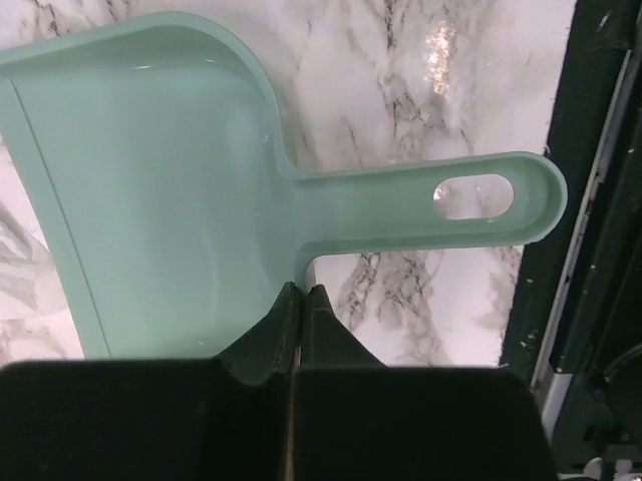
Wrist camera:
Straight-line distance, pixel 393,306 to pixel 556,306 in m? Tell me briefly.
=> ~0.095 m
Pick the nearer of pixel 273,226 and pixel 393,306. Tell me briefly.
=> Going with pixel 273,226.
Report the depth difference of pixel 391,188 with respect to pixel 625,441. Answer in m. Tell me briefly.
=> Looks like -0.125 m.
